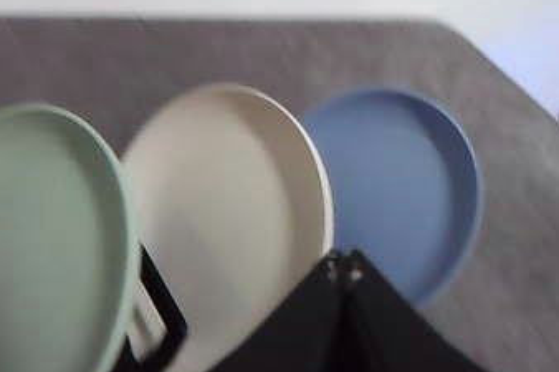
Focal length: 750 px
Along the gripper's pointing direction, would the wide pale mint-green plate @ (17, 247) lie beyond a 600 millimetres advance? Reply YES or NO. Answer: NO.
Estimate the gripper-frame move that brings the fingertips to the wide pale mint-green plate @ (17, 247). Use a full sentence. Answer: Move 189 millimetres to the left, 148 millimetres down and 270 millimetres forward.
